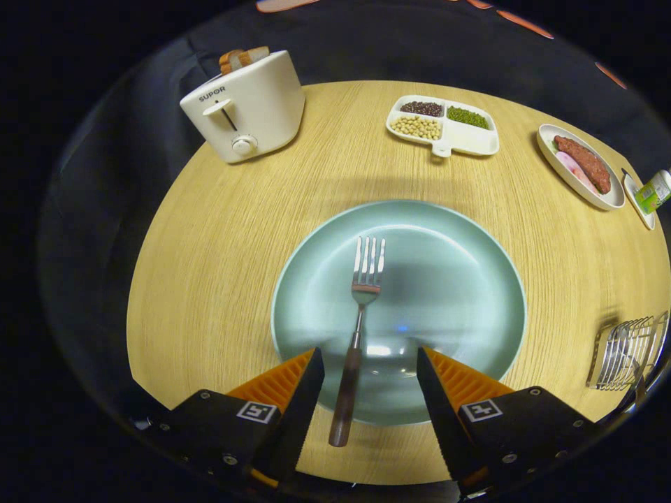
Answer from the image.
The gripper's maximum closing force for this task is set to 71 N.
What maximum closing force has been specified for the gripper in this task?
The specified maximum closing force is 71 N.
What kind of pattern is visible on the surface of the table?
A fine, light wood grain
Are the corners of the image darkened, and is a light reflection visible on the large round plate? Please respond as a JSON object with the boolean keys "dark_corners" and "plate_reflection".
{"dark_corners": true, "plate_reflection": true}
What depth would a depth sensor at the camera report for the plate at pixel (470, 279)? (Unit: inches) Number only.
6.8
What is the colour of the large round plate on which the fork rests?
Pale blue-green
